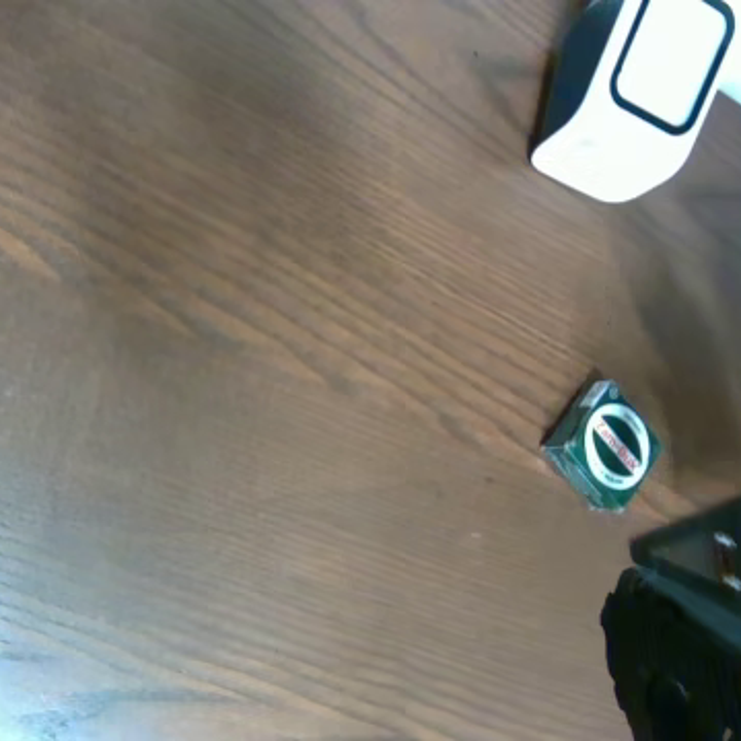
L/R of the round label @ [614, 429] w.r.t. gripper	right
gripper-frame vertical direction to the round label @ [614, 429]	down
